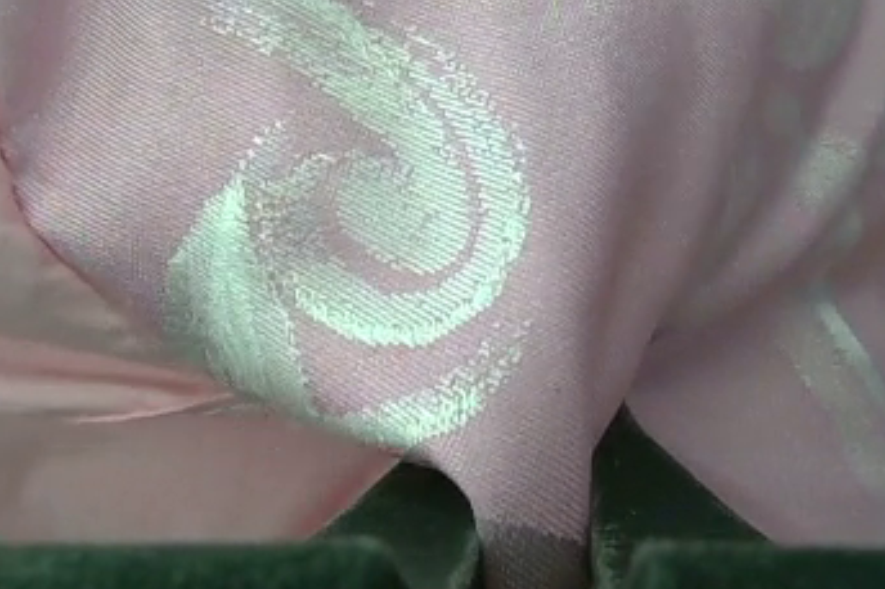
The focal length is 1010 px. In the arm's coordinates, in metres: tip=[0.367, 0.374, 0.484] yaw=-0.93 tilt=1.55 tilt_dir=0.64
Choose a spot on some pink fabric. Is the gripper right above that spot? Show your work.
Pink fabric: pixel (284, 50)
Going straight down, the gripper lands at: (541, 362)
Gap right in the image ≈ 0.003 m
Gap up in the image ≈ 0.000 m
Image right, in the arm's axes = (cos(yaw), sin(yaw)) = (cos(-0.93), sin(-0.93)) = (0.598, -0.802)
Image up, in the arm's axes = (-sin(yaw), cos(yaw)) = (0.802, 0.598)
Move = gap right × image right + gap up × image up = 0.003 × (0.598, -0.802) + 0.000 × (0.802, 0.598) = (0.002, -0.002) m
Goal = tip + move = (0.367, 0.374) + (0.002, -0.002) = (0.369, 0.372) m
Length of the move = √(0.002² + (-0.002)²) = 0.003 m
Lined up (within 0.02 m)? 0.003 < 0.02, so yes
